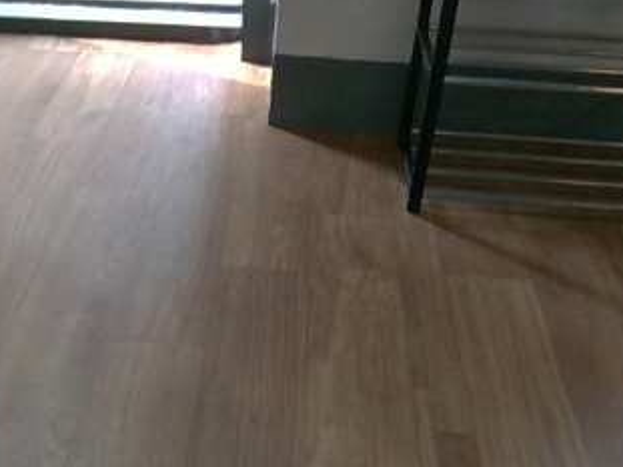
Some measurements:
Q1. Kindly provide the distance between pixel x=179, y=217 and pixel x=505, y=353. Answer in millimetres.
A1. 446

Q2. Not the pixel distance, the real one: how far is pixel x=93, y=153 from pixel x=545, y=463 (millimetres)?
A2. 785

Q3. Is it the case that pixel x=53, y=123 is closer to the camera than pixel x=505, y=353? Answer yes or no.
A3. No

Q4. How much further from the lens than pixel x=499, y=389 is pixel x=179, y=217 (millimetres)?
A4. 242

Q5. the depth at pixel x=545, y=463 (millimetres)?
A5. 732

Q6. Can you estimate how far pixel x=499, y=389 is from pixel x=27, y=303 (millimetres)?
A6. 510

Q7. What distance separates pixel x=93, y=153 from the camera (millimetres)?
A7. 1197

